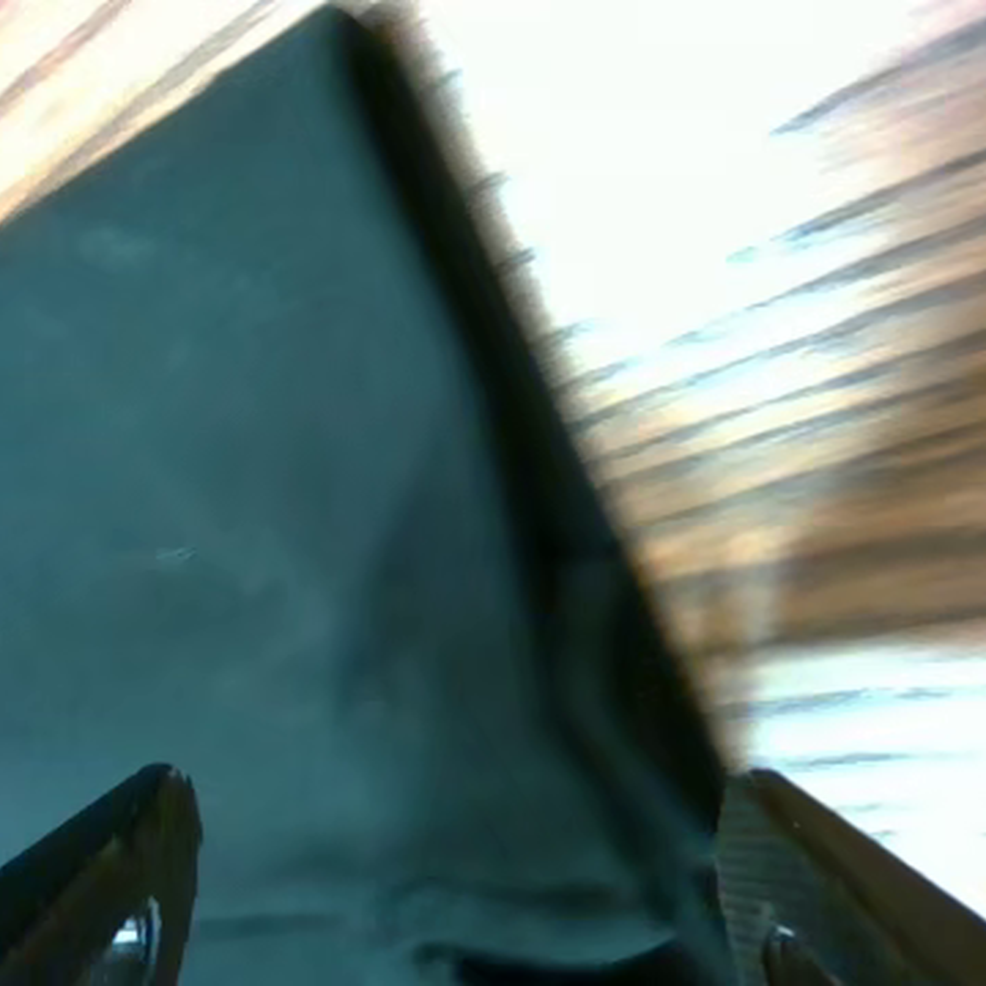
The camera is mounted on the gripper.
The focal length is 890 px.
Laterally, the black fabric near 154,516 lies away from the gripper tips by 4.6 cm to the left.
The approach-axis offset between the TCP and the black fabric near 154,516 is 5.1 cm.
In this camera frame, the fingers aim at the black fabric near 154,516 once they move up.
